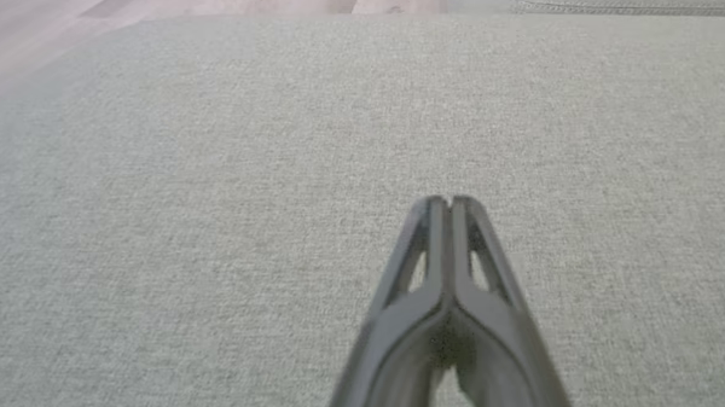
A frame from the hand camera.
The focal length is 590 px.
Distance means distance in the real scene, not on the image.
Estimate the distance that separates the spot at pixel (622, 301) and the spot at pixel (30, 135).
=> Estimated: 30.0 centimeters.
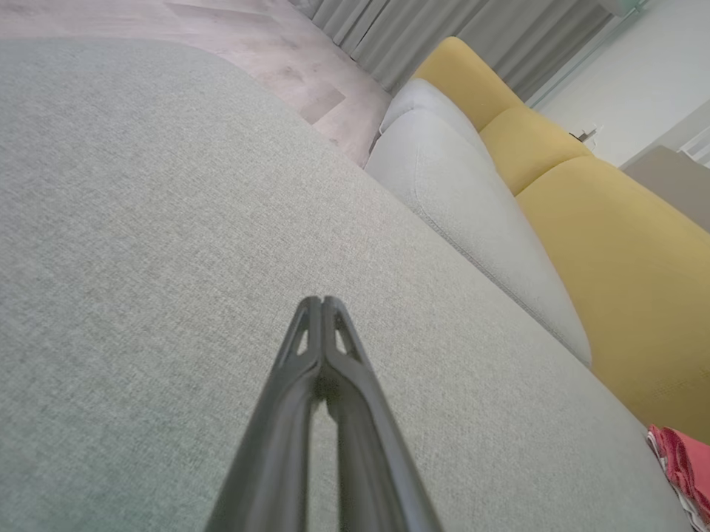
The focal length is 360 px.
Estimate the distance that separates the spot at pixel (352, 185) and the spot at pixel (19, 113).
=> Estimated: 26.2 centimeters.
